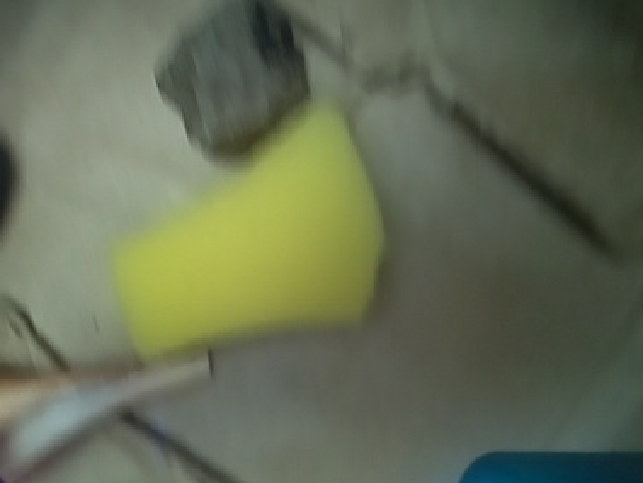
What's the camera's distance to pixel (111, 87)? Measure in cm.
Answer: ~13 cm
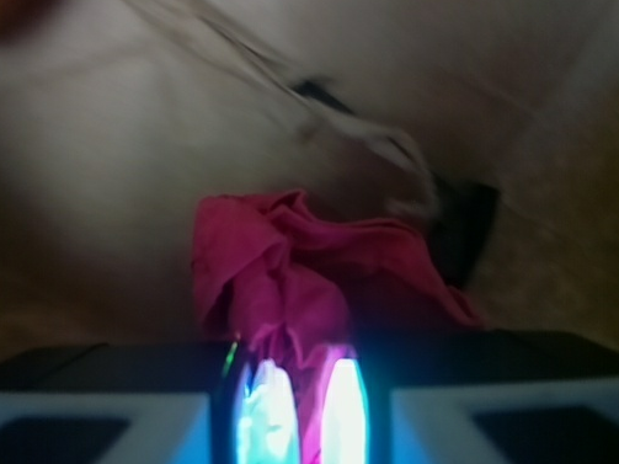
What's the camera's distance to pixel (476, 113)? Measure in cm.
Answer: ~10 cm
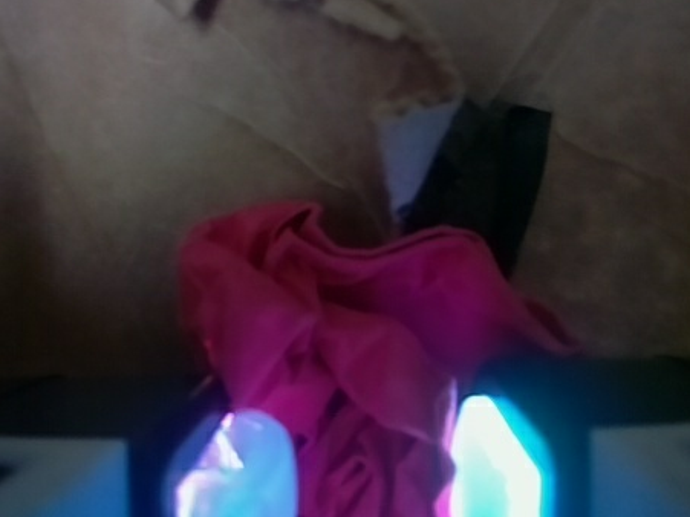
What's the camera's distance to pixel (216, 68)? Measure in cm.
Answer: ~6 cm
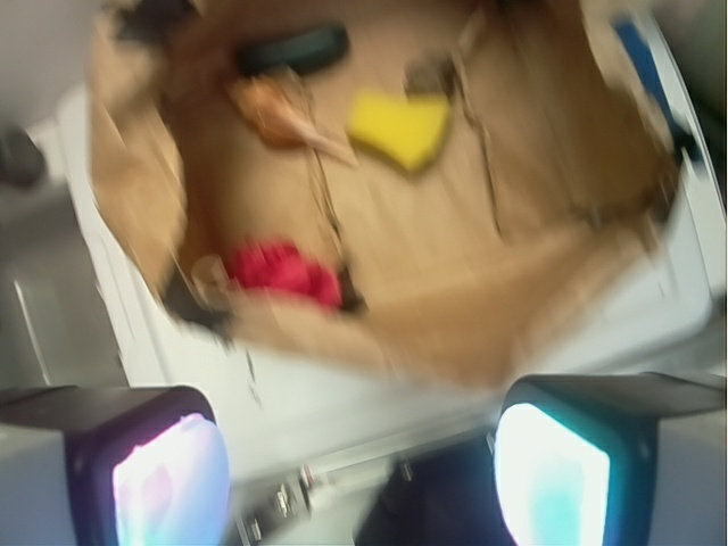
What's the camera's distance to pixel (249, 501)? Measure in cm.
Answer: ~25 cm
